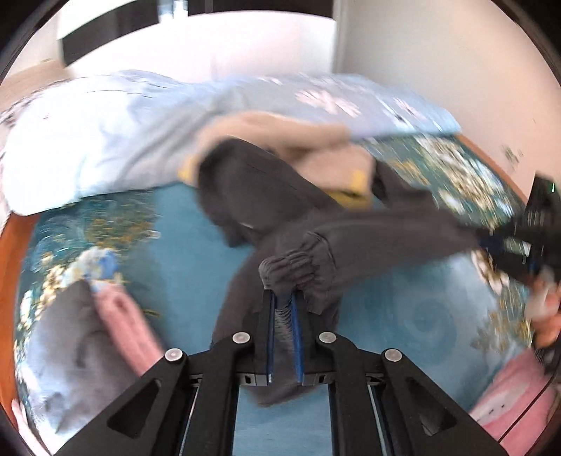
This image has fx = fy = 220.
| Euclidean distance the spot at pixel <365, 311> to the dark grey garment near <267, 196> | 21.5 cm. |
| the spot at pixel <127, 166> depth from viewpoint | 38.8 cm. |
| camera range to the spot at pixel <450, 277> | 31.3 cm. |
